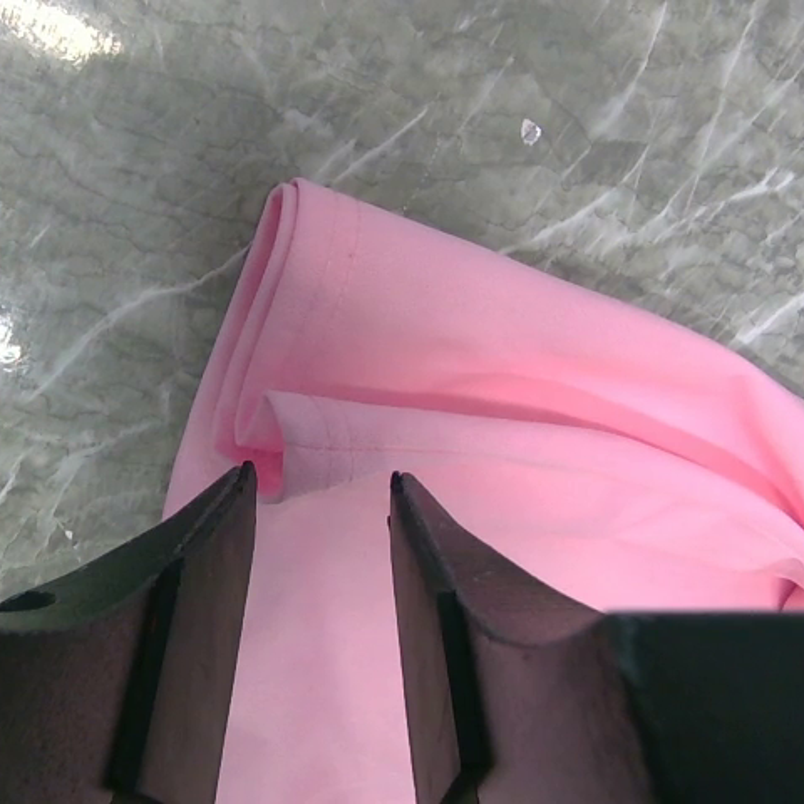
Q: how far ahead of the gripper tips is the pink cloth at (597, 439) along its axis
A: 5.4 cm
